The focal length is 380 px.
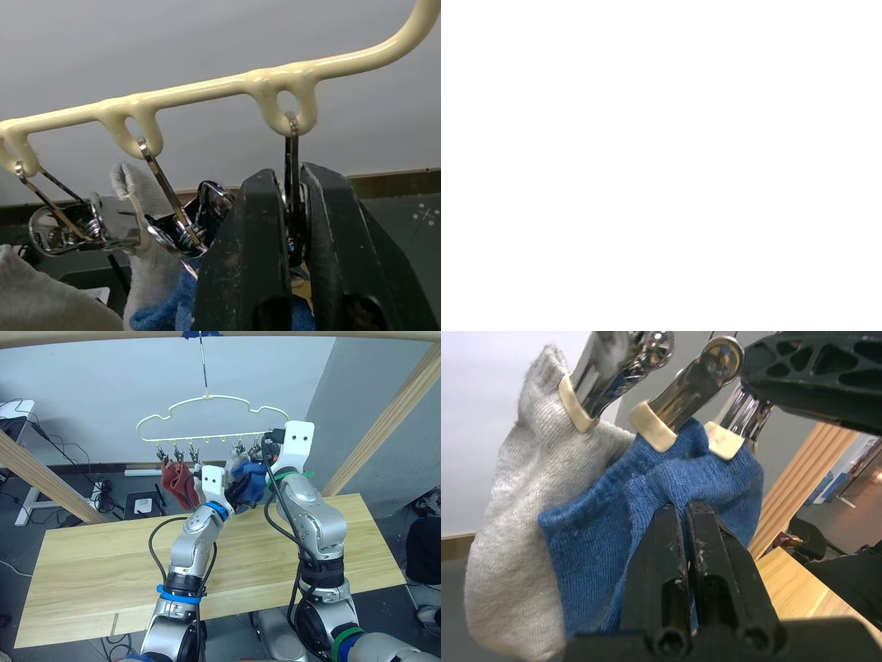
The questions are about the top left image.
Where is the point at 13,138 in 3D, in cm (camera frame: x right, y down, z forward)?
(-6.5, -0.9, 12.5)

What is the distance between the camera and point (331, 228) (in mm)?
71

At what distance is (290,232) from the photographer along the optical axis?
0.294ft

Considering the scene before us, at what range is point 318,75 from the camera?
0.308 feet

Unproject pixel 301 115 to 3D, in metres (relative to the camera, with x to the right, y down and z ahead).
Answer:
(0.021, -0.013, 0.099)

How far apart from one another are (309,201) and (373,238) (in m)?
0.020

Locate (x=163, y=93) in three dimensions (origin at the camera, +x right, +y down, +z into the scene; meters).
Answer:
(-0.016, -0.020, 0.108)

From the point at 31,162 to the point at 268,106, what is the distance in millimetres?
82

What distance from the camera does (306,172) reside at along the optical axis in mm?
89

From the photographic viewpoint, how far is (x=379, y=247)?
6.7cm

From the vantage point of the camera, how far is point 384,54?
8.9 centimetres

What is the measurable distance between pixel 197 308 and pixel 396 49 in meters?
0.072

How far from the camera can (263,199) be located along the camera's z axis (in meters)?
0.078

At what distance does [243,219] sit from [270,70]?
0.140ft

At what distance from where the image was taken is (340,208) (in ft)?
0.245

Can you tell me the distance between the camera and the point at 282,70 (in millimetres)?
96
